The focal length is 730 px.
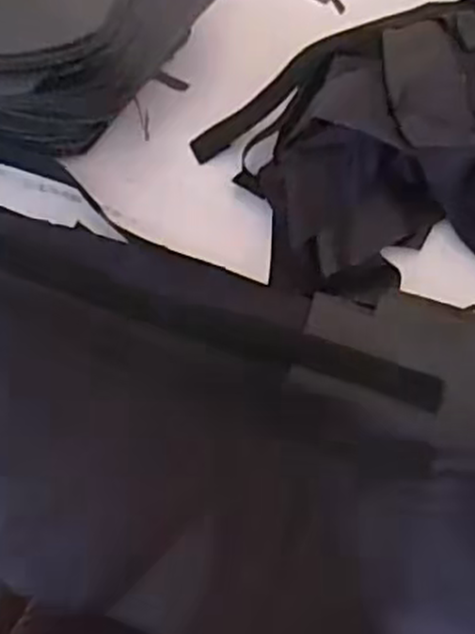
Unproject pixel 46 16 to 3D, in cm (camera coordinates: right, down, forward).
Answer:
(-13.0, -19.9, 52.5)

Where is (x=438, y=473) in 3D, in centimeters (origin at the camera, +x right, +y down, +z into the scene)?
(11.5, 9.1, 41.0)

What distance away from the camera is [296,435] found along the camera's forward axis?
423 mm

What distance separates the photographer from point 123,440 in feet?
1.423

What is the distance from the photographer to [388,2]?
61.2 centimetres

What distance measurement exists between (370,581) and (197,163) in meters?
0.325

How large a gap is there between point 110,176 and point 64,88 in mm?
72

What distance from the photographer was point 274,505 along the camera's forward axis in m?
0.418

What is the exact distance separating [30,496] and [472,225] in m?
0.353

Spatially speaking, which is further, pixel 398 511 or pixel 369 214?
pixel 369 214

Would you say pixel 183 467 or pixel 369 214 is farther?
pixel 369 214

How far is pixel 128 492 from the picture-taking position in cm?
42.9

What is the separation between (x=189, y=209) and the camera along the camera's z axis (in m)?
0.547

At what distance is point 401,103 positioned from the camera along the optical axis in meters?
0.520

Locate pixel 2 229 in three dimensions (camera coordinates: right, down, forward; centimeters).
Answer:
(-16.6, -5.8, 52.7)

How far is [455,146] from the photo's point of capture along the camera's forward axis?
0.523m

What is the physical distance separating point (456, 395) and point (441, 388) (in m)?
0.011

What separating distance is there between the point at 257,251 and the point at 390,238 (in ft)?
0.313

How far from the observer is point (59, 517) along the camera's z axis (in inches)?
16.75

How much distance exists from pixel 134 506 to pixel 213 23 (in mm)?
377
